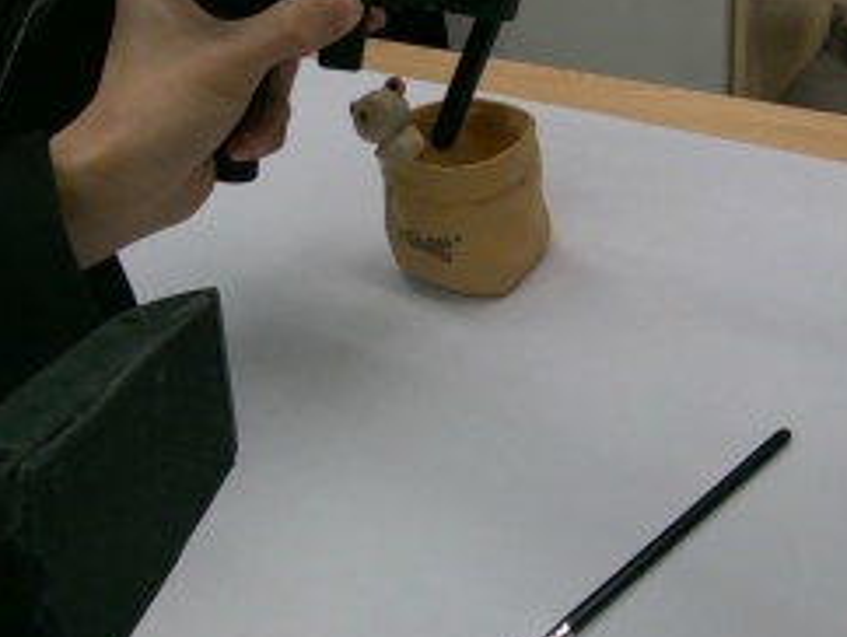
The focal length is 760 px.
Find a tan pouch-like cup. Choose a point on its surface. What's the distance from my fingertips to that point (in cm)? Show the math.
Where the fingertips would meet: at (569, 313), depth ≈ 11.2 cm
Tan pouch-like cup: at (467, 208), depth ≈ 35.0 cm
Ahead = object depth - fingertip depth = 35.0 - 11.2 = 23.8 cm
Right of the fingertips ≈ -2.8 cm
Down from the fingertips ≈ -3.4 cm
Distance = sqrt(ahead^2 + right^2 + down^2) = sqrt(23.8^2 + (-2.8)^2 + (-3.4)^2) = 24.2 cm
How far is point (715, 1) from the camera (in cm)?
151.5
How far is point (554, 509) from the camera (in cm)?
28.0
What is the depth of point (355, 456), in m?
0.313
